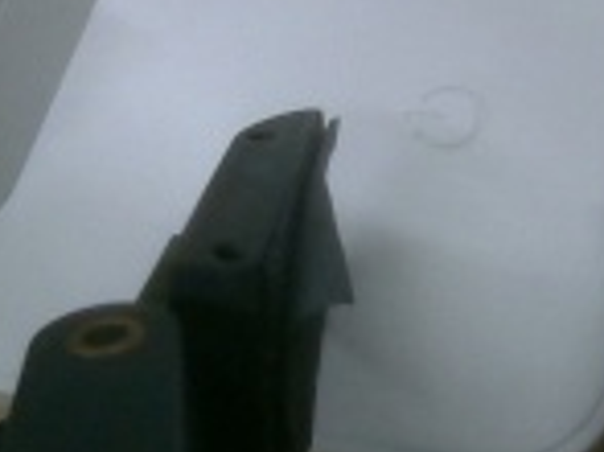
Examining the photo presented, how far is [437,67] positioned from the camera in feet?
0.359

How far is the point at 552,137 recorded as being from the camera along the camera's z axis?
0.097 metres

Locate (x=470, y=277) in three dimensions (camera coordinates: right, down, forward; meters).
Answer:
(0.018, 0.005, 0.094)

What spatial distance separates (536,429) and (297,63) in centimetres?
5.5

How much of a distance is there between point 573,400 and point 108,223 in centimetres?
6.0

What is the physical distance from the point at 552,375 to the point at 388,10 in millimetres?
52

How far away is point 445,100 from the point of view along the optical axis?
10.6cm

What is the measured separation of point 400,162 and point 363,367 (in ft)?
0.078

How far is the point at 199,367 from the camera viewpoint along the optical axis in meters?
0.073

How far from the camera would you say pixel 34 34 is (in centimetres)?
12.7

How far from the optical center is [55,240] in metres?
0.116

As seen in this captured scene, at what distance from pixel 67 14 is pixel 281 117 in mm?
54

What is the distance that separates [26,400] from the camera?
0.209 feet

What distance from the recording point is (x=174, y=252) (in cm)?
7.5

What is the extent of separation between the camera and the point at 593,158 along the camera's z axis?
9.5 cm

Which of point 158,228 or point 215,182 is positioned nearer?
point 215,182

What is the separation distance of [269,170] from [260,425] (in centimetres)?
2.4

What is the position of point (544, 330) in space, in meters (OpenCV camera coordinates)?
(0.025, 0.011, 0.092)

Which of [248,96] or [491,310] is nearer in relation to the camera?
[491,310]

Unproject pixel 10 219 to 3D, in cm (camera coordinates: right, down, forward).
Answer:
(-3.7, -0.1, 12.1)

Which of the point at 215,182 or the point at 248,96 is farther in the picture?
the point at 248,96
